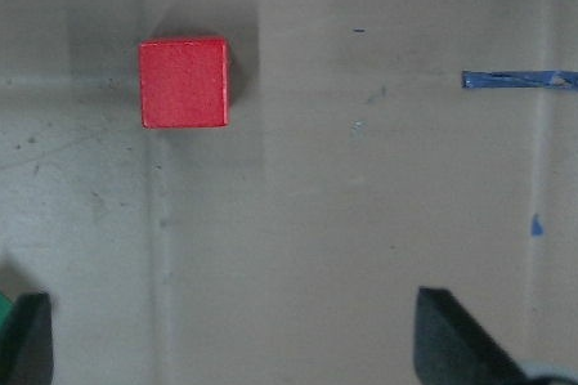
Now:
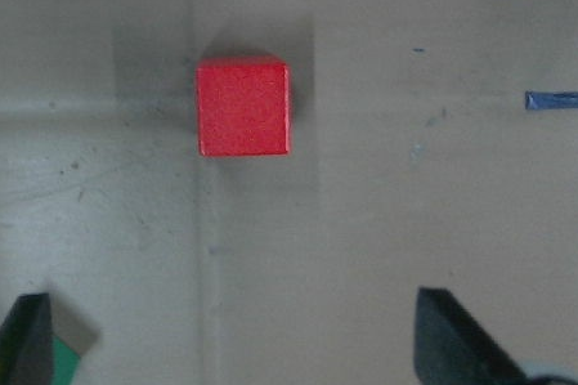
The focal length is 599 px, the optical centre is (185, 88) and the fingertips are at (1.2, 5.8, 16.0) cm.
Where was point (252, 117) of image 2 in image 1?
[193, 91]
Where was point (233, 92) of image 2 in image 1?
[175, 66]
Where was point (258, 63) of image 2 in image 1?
[199, 40]
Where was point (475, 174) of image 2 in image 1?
[415, 150]
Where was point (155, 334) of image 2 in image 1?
[108, 303]
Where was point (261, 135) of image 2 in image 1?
[201, 108]
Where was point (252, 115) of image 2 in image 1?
[193, 88]
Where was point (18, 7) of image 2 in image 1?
out of view
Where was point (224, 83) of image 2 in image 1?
[166, 57]
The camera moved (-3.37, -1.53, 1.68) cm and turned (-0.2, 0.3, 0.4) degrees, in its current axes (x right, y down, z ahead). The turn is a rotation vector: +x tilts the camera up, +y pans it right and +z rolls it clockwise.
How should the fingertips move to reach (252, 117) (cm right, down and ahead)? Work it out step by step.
Same point in image 1: (193, 91)
Lens distortion: small
Without the rotation = (193, 91) rotated by (0.2, -0.3, -0.4) degrees = (190, 89)
Shift in x = 190 - 252 = -62 px
Pixels from centre = 190 - 185 = 5 px
Depth = (focal length * move right - pixels from centre * move ahead) / shift = (599 * (-3.37) - 5 * 1.68) / (-62) = (-2018.63 - 8.4) / (-62) = -2027.03 / (-62) = 32.7 cm
Right of the camera = (x - centre x) * depth / focal length = (252 - 185) * 32.7 / 599 = 3.7 cm
Down from the camera = (y - centre y) * depth / focal length = (117 - 88) * 32.7 / 599 = 1.6 cm
Offset = (right, down, depth) - fingertips = (3.7, 1.6, 32.7) - (1.2, 5.8, 16.0) = (2.5, -4.2, 16.7) cm
Is that point where the fingertips would close? no
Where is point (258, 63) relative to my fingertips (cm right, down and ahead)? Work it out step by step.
Same point in image 1: (199, 40)
Lens distortion: small
Without the rotation = (199, 40) rotated by (0.2, -0.3, -0.4) degrees = (196, 38)
Shift in x = 196 - 258 = -62 px
Pixels from centre = 196 - 185 = 11 px
Depth = (focal length * move right - pixels from centre * move ahead) / shift = (599 * (-3.37) - 11 * 1.68) / (-62) = (-2018.63 - 18.48) / (-62) = -2037.11 / (-62) = 32.9 cm
Right of the camera = (x - centre x) * depth / focal length = (258 - 185) * 32.9 / 599 = 4.0 cm
Down from the camera = (y - centre y) * depth / focal length = (63 - 88) * 32.9 / 599 = -1.4 cm
Offset = (right, down, depth) - fingertips = (4.0, -1.4, 32.9) - (1.2, 5.8, 16.0) = (2.8, -7.2, 16.9) cm
Is that point where the fingertips would close? no
